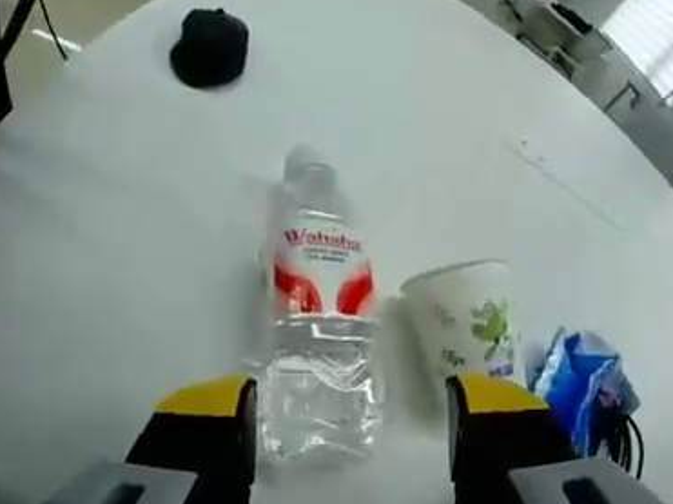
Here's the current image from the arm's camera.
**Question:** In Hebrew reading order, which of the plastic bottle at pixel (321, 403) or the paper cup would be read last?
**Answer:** the plastic bottle

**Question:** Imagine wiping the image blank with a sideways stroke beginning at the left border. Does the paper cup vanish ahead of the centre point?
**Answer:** no

